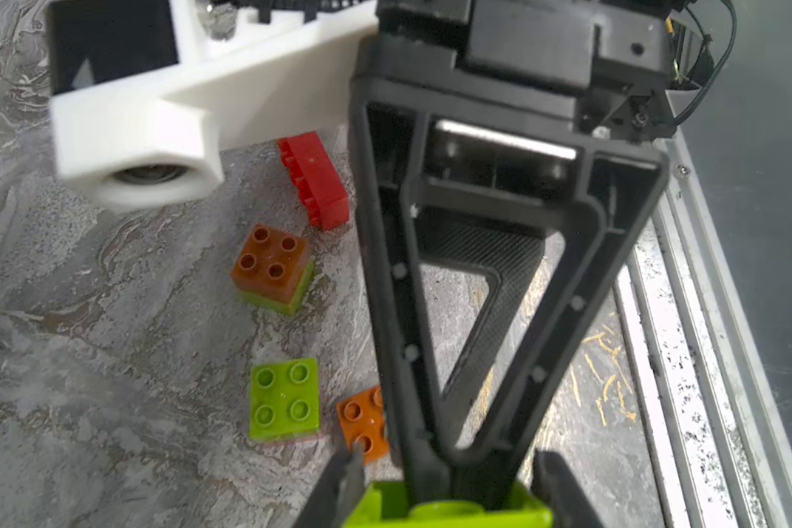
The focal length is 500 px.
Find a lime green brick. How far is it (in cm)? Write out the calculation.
Location: (288, 381)
Endpoints: (250, 401), (318, 397)
Size in the image = sqrt((318 - 250)**2 + (401 - 397)**2) = 68 px
Physical size ~ 3.2 cm
Distance = focal length * physical size / size in the image = 500 * 3.2 / 68 = 23.5 cm
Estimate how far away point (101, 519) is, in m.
0.235
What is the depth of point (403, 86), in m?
0.101
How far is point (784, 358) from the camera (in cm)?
32.6
